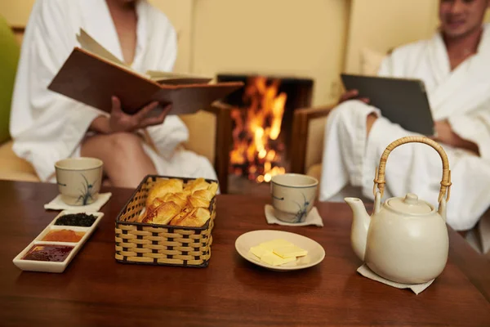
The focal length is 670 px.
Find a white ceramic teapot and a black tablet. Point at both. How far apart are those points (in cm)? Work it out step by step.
White ceramic teapot: at (403, 228), depth ≈ 89.3 cm
Black tablet: at (396, 100), depth ≈ 168.3 cm
Gap in the image plane ≈ 29.6 cm
Depth gap = 168.3 - 89.3 = 79.0 cm
Distance = √(gap in the image plane² + depth gap²) = √(29.6² + 79.0²) = 84.4 cm
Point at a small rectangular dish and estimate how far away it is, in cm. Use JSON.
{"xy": [58, 242], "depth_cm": 97.0}
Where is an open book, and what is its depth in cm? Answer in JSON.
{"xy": [129, 83], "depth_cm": 127.0}
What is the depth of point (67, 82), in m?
1.309
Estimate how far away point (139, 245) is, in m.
0.942
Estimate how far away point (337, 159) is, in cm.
174.2
